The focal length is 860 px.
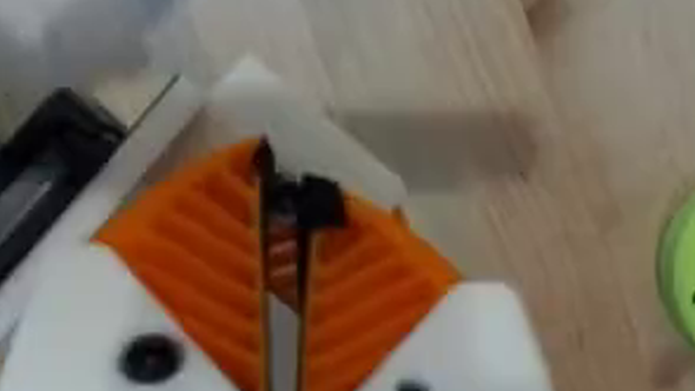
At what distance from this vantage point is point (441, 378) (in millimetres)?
148

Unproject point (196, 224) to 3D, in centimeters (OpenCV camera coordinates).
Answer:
(-3.0, 0.6, 16.9)

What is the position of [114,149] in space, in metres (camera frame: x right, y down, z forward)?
(-0.051, -0.010, 0.183)

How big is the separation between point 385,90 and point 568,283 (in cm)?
11.7

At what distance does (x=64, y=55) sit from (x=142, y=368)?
0.266 m

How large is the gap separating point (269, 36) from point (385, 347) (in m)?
0.241

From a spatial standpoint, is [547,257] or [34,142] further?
[547,257]

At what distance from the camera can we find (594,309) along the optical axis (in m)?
0.395

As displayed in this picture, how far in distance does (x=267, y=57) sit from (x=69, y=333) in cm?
24.8

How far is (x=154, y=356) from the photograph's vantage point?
13.5cm

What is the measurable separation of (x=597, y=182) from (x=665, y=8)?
82 millimetres

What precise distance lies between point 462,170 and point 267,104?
0.625ft

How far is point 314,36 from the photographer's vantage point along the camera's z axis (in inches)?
14.74

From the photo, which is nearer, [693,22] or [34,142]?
[34,142]

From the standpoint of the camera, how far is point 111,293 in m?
0.148

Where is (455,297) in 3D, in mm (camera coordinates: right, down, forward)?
(20, 19, 167)

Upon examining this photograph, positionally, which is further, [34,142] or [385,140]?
[385,140]

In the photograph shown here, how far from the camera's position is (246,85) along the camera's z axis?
0.683 feet

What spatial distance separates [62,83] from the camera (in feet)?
1.202

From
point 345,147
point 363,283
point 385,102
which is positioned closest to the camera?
point 363,283

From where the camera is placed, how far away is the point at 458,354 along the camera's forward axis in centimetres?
15.4

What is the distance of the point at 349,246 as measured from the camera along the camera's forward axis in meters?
0.175

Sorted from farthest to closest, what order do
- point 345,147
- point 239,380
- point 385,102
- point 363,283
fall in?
point 385,102
point 345,147
point 363,283
point 239,380
